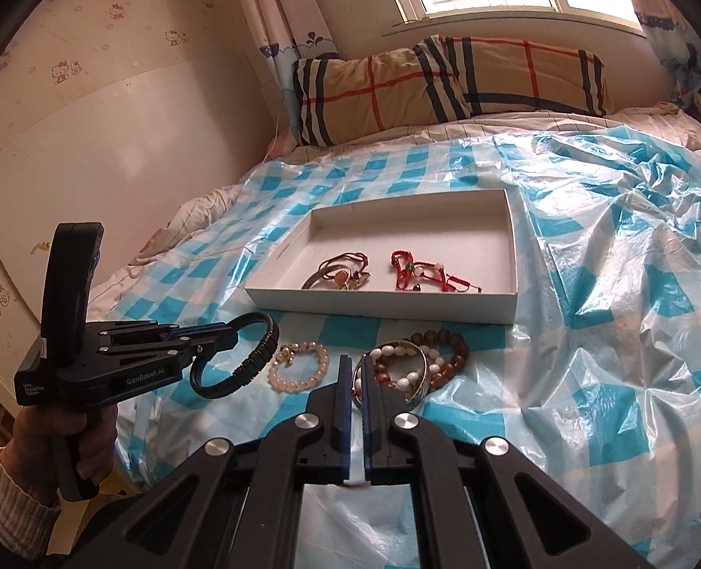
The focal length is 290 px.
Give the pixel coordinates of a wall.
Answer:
(98, 100)

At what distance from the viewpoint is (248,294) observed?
13.13 inches

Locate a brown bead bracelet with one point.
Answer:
(448, 344)

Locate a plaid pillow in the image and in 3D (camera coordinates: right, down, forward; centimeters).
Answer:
(448, 86), at (32.4, -67.2, 75.7)

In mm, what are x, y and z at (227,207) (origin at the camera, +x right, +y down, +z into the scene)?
(-378, -239, 812)

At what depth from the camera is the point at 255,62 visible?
106.2cm

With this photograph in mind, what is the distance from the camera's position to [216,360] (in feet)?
0.878

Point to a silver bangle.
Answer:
(402,356)

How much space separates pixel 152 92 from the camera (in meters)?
0.690

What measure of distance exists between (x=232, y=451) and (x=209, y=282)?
0.425 meters

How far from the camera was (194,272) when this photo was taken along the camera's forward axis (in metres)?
0.474

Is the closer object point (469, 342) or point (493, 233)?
point (469, 342)

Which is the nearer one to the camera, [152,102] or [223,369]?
[223,369]

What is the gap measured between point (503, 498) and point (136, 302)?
61.1 centimetres

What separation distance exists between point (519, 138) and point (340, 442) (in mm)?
750

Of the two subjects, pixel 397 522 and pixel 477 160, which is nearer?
pixel 397 522

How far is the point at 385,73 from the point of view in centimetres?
80.2

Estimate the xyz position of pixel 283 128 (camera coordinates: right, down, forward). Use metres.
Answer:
(-0.289, -0.670, 1.084)

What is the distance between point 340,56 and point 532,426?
52.47 inches

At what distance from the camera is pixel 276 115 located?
1225 mm

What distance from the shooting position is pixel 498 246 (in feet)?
0.933
